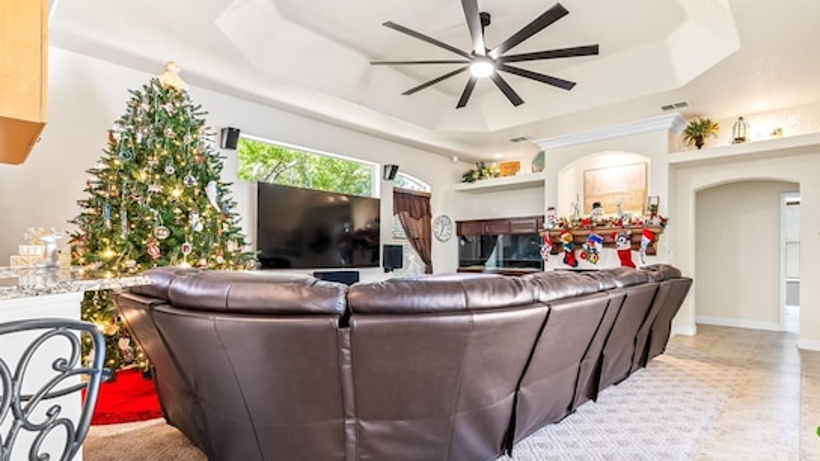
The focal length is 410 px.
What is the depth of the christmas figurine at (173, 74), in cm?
378.4
